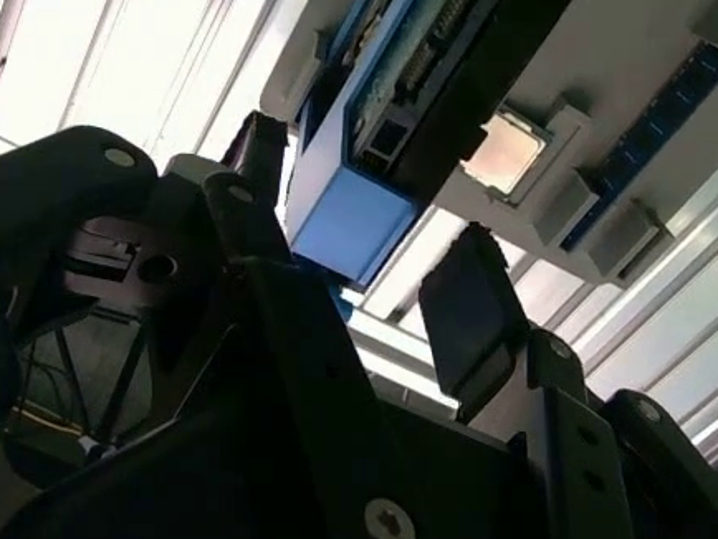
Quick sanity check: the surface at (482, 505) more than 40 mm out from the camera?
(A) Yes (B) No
A
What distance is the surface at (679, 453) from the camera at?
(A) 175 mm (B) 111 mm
B
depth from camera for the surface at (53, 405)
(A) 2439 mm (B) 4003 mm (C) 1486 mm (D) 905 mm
C
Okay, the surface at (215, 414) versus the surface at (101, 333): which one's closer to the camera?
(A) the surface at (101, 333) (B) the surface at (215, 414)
B
